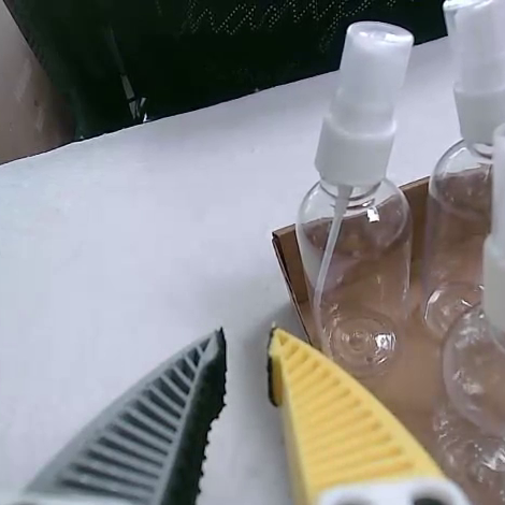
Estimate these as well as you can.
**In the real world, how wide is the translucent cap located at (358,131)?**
1.7 centimeters

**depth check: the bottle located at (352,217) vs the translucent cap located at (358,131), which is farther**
the bottle

